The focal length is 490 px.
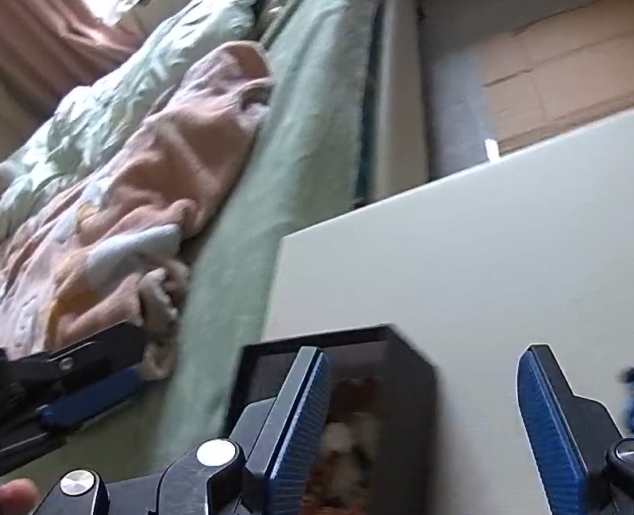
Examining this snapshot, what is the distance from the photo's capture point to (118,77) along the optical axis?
1150mm

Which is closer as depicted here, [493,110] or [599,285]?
[599,285]

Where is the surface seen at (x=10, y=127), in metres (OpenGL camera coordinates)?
(-1.605, 0.617, -2.087)

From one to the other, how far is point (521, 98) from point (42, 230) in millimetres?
1089

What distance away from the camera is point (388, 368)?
0.225 metres

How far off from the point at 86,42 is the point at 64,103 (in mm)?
665

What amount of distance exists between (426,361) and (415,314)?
4.9cm

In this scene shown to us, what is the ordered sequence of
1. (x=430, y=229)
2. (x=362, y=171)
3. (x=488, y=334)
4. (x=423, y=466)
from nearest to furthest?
(x=423, y=466) → (x=488, y=334) → (x=430, y=229) → (x=362, y=171)

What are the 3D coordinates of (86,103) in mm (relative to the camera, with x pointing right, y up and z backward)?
(-629, 388, -1152)

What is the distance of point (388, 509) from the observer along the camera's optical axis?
0.196 m

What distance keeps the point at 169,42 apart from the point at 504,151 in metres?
0.747

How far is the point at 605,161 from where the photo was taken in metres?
0.270

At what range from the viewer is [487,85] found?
1119 millimetres

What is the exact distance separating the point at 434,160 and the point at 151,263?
0.778 meters

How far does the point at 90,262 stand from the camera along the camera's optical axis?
459 millimetres

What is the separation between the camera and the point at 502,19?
49.50 inches

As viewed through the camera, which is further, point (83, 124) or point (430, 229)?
point (83, 124)

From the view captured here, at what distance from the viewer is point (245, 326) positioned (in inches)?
15.88

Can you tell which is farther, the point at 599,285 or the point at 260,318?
the point at 260,318

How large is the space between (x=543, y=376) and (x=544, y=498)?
138 millimetres

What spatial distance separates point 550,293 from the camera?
0.819 feet

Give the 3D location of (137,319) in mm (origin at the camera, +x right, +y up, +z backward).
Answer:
(-164, -56, -421)

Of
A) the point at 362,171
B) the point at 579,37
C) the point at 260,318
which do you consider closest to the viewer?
the point at 260,318
